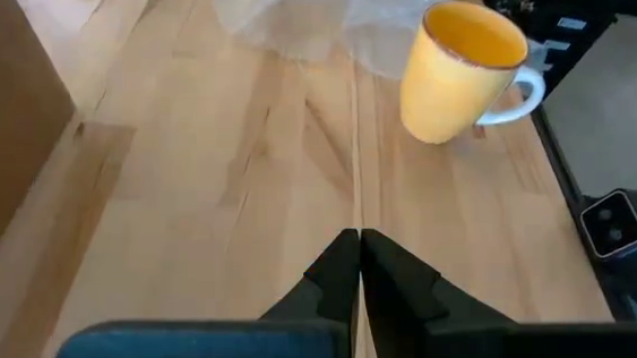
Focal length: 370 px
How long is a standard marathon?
A standard marathon is 42.195 kilometres long, or about 26.2 miles.
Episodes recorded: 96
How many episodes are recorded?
96 episodes
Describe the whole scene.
A light wooden surface fills most of the view, with a yellow mug near the upper right and some translucent plastic-like material at the top. A brown, flat-sided object is at the left edge, and dark equipment is visible along the right. Black gripper fingers reach in from the bottom.
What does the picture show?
A yellow mug with a white handle stands on a wooden surface, with dark gripper fingers in the foreground.
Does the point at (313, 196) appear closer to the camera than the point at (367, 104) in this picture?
Yes
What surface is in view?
A light wooden tabletop
